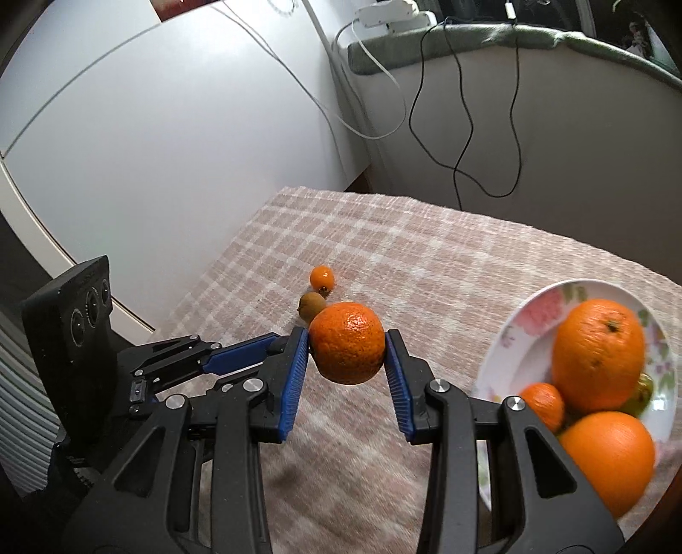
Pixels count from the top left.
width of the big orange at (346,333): 3.2 cm
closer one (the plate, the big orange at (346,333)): The big orange
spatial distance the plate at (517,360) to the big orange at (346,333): 11.9 cm
